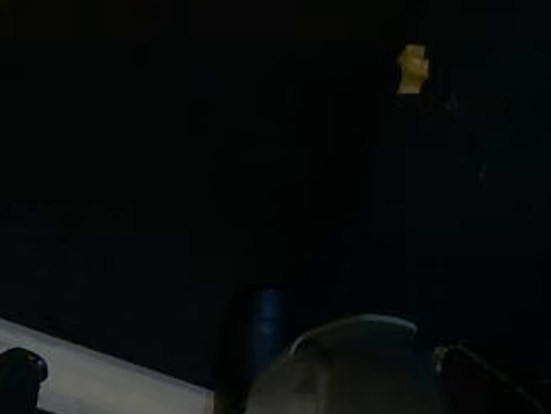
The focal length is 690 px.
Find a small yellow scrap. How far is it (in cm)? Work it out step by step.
Position in the image: (412, 61)
Edge pixels: (412, 44), (412, 94)
Size in the image = 94 - 44 = 50 px
Physical size ~ 4.7 cm
Distance = focal length * physical size / size in the image = 690 * 4.7 / 50 = 64.9 cm
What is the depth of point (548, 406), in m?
0.087
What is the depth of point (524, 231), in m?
0.712
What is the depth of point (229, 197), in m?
0.665
